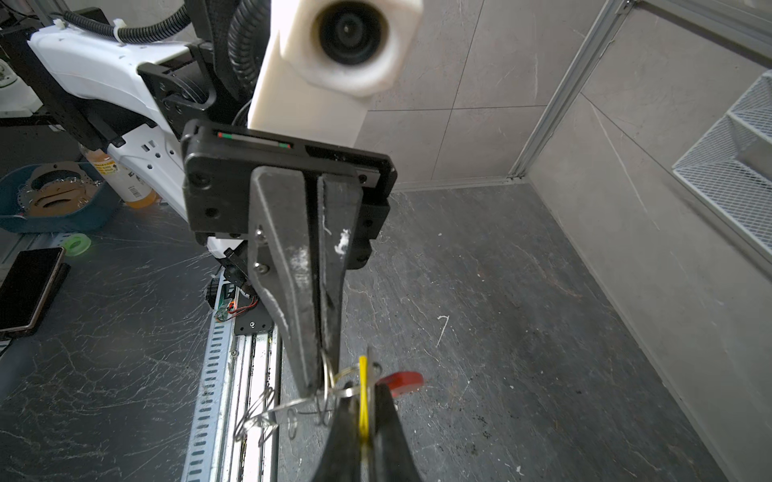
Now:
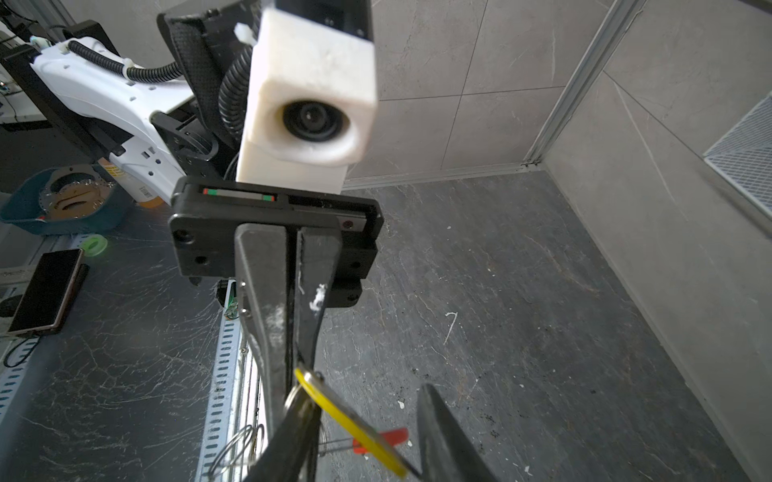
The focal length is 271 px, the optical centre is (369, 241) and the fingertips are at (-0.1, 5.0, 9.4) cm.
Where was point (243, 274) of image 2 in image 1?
[262, 217]
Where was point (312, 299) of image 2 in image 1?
[337, 243]
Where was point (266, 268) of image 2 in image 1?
[287, 211]
